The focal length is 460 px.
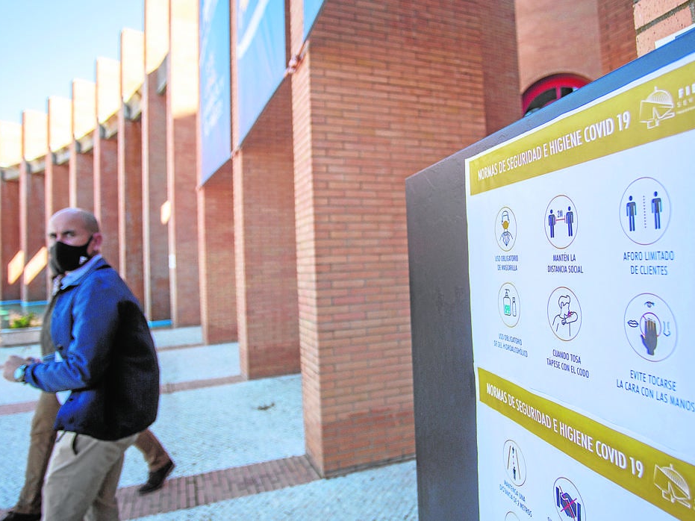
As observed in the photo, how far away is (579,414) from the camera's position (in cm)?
116

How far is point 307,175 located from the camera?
4.13m

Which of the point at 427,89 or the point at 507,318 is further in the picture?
the point at 427,89

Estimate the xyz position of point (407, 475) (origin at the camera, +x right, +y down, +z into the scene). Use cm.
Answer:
(52, 185, 397)

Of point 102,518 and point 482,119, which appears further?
point 482,119

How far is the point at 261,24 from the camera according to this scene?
5.11 metres

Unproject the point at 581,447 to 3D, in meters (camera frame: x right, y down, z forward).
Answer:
(0.60, 0.48, 1.17)

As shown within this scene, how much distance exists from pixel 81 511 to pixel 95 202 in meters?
21.2

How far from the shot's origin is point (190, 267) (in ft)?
47.1

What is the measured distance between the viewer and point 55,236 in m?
2.53

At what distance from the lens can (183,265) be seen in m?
14.2

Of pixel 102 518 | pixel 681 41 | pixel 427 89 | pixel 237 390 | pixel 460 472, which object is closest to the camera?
pixel 681 41

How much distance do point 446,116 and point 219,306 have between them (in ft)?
25.9

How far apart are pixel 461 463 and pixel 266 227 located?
20.8ft

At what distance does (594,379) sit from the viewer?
3.62 ft

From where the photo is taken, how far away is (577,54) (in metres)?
8.77

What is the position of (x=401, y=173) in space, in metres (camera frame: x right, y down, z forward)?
(0.50, -0.81, 4.31)

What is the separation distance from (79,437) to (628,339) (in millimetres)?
2364

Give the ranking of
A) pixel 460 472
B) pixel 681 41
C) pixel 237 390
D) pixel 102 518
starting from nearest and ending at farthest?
pixel 681 41 < pixel 460 472 < pixel 102 518 < pixel 237 390

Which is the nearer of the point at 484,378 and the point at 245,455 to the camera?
the point at 484,378

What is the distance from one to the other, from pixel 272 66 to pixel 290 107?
82.9 inches

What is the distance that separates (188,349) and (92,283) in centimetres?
898

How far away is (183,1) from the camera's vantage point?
45.6 feet
